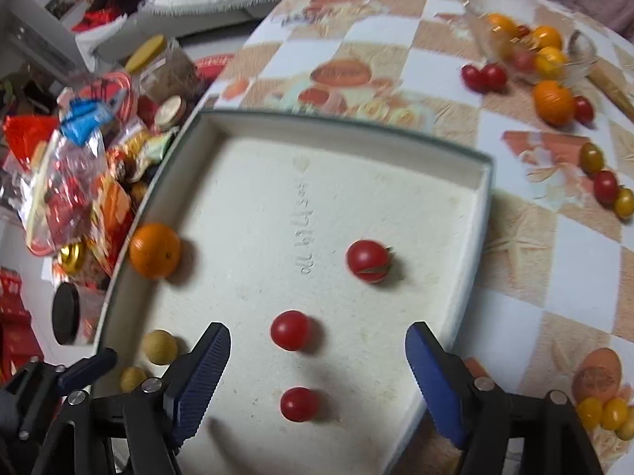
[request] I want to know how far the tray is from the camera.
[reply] 7.8 inches or so.
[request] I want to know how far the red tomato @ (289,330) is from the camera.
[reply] 5.6 inches or so.
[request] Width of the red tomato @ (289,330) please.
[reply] Looks like 0.8 inches.
